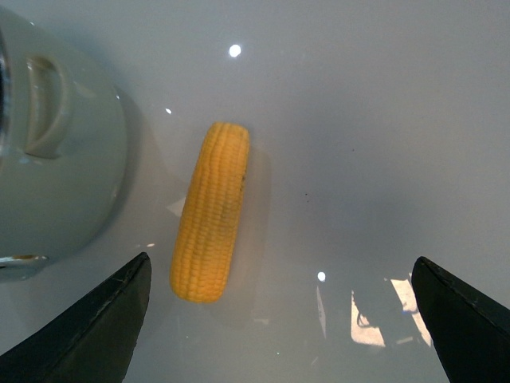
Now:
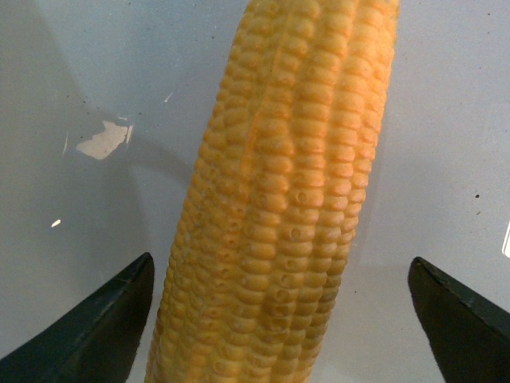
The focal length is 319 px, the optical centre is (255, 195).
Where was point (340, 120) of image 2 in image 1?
[222, 160]
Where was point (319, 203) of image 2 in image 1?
[217, 182]
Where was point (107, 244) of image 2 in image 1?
[169, 221]
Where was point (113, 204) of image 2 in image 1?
[172, 205]
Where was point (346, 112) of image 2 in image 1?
[224, 159]
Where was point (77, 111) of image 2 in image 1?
[163, 171]
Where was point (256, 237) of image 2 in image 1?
[200, 192]
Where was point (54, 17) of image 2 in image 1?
[159, 142]
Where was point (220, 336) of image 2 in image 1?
[192, 223]
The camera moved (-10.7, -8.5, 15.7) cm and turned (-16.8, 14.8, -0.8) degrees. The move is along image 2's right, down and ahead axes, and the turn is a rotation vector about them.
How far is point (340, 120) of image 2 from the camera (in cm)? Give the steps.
Match in image 1: (222, 160)
Lens distortion: small
Corrected for the turn = (222, 160) rotated by (16.8, -14.8, 0.8) degrees = (128, 51)
Parallax in x = 128 - 340 = -212 px
Pixels from centre = 128 - 255 = -127 px
Depth = (focal length * move right - pixels from centre * move ahead) / parallax = (319 * (-10.7) - (-127) * 15.7) / (-212) = (-3413.3 - (-1993.9)) / (-212) = -1419.4 / (-212) = 6.7 cm
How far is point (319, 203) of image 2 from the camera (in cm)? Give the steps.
Match in image 1: (217, 182)
Lens distortion: small
Corrected for the turn = (217, 182) rotated by (16.8, -14.8, 0.8) degrees = (124, 78)
Parallax in x = 124 - 319 = -195 px
Pixels from centre = 124 - 255 = -131 px
Depth = (focal length * move right - pixels from centre * move ahead) / parallax = (319 * (-10.7) - (-131) * 15.7) / (-195) = (-3413.3 - (-2056.7)) / (-195) = -1356.6 / (-195) = 7.0 cm
